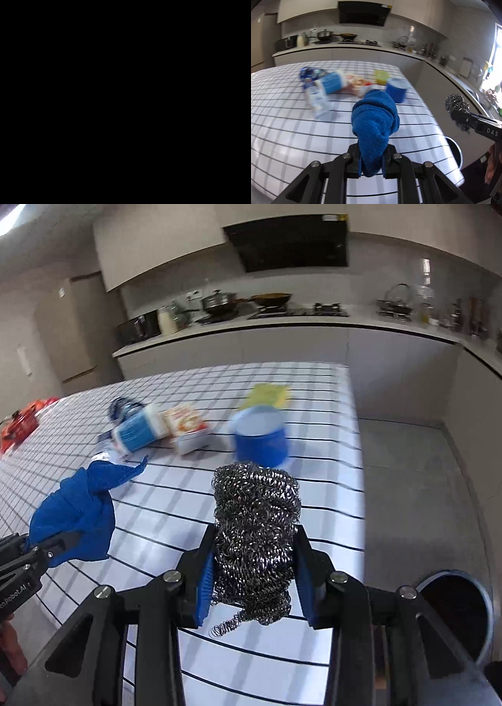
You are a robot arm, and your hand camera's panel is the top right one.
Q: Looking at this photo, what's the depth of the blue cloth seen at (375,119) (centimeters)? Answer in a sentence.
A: Looking through the camera, the blue cloth seen at (375,119) is about 8.6 cm away.
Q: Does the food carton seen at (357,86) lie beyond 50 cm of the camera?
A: no
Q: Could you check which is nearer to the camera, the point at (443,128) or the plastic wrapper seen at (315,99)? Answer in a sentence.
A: Looking at the point at (443,128) and the plastic wrapper seen at (315,99), what sits nearer the lens is the plastic wrapper seen at (315,99).
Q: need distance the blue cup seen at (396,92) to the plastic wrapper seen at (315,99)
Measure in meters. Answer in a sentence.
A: As the crow flies, the blue cup seen at (396,92) to the plastic wrapper seen at (315,99) is 0.211 m.
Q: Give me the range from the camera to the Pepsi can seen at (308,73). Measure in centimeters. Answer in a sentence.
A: In camera coordinates, the Pepsi can seen at (308,73) has a depth of 27.6 cm.
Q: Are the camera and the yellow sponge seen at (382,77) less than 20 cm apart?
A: no
